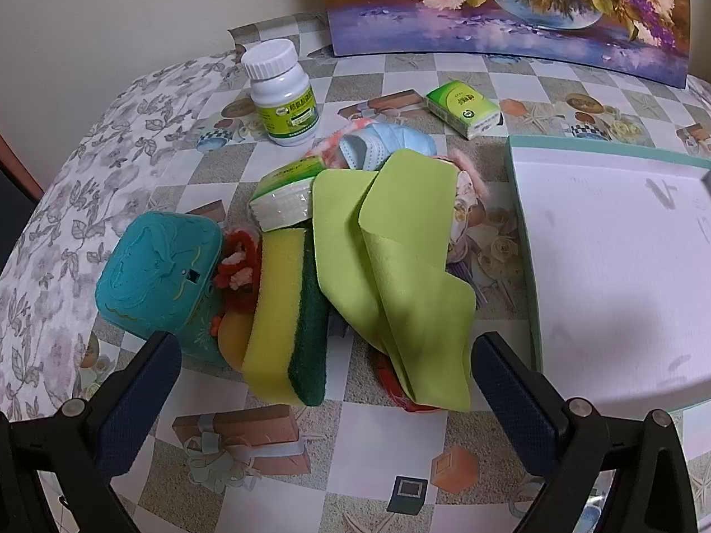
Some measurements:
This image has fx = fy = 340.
Planning a pinch grasp: is the lime green cloth at (379, 231) narrower than the 1.3 inches finger gap? Reply YES or NO. NO
Please tell me whether the teal box or the light blue face mask is farther from the camera. Tell me briefly. The light blue face mask is further away.
